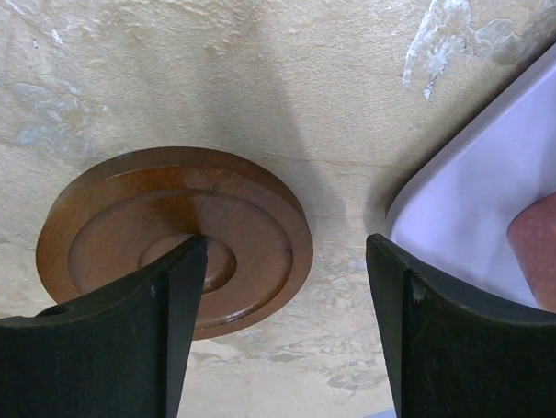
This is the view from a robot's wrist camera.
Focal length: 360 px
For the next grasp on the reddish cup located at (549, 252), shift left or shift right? Right for the reddish cup located at (549, 252).
